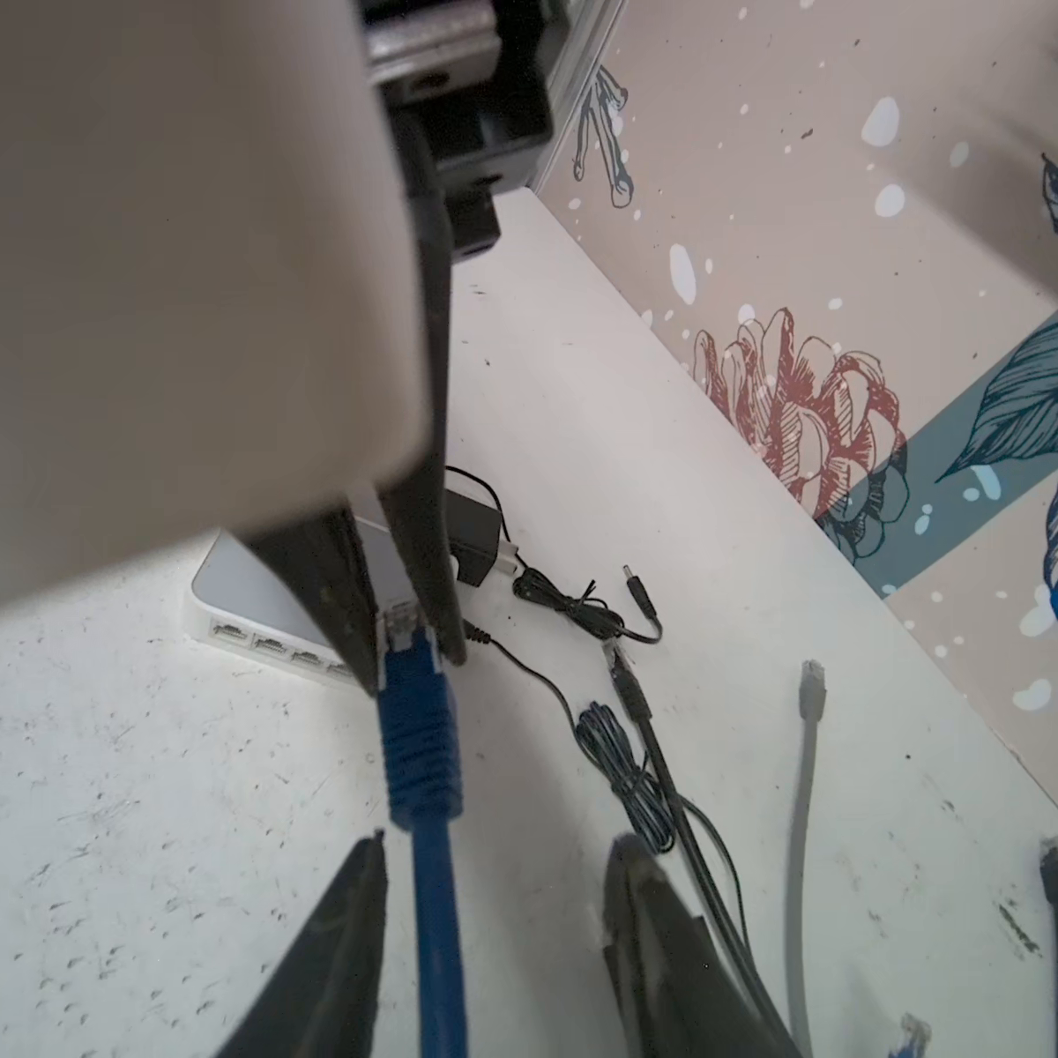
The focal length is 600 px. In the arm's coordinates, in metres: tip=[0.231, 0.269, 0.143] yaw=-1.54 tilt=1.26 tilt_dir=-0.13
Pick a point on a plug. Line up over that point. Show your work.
Plug: at (416, 733)
Going straight down, the gripper lands at: (293, 988)
Offset right in the image ≈ -0.014 m, ignoring height (the point only appears right of the landing spot because of the viewpoint)
Offset up in the image ≈ 0.016 m
Image right, in the arm's axes = (cos(yaw), sin(yaw)) = (cos(-1.54), sin(-1.54)) = (0.031, -1.000)
Image up, in the arm's axes = (-sin(yaw), cos(yaw)) = (1.000, 0.031)
Move = offset right × image right + offset up × image up = -0.014 × (0.031, -1.000) + 0.016 × (1.000, 0.031) = (0.016, 0.014) m
Goal = tip + move = (0.231, 0.269) + (0.016, 0.014) = (0.247, 0.283) m
Distance to move = √(0.016² + 0.014²) = 0.021 m
Lined up before moving (within 0.02 m)? 0.021 ≥ 0.02, so no
